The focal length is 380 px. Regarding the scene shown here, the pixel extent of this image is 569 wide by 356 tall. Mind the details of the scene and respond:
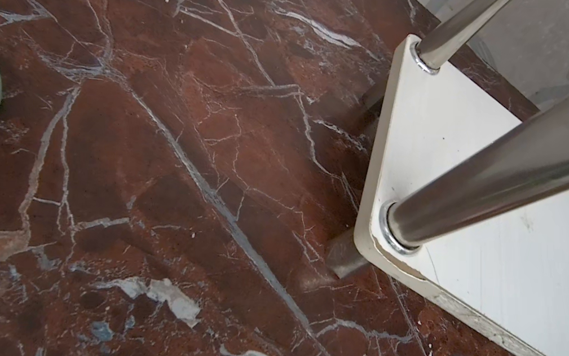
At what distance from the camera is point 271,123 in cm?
29.3

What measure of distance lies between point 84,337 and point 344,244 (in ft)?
0.512

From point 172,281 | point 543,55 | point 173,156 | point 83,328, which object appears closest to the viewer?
point 83,328

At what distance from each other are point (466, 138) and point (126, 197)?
24.4cm

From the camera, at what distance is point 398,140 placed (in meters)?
0.252

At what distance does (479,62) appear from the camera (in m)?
0.516

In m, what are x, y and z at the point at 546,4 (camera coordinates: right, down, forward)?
(0.342, -0.212, 0.489)

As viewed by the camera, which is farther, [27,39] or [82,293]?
[27,39]

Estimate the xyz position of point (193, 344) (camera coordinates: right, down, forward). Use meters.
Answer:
(-0.048, 0.082, 0.205)

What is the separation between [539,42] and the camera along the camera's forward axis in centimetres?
52.0

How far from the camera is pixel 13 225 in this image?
0.188m

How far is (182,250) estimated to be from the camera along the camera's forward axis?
0.222 meters

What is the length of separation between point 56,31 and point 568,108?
0.277m

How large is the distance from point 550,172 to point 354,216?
0.160 meters

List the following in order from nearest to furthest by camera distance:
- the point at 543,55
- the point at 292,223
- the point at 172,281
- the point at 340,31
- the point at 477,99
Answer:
the point at 172,281 < the point at 292,223 < the point at 477,99 < the point at 340,31 < the point at 543,55

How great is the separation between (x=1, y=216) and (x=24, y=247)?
0.019 metres

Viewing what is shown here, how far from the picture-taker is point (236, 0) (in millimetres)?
333

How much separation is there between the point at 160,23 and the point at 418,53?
203 mm

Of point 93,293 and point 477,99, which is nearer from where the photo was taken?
point 93,293

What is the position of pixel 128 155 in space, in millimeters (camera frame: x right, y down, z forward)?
(-94, -13, 229)

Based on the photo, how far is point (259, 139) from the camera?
28.2 centimetres

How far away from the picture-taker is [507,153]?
157mm

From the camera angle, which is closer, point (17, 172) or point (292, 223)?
point (17, 172)
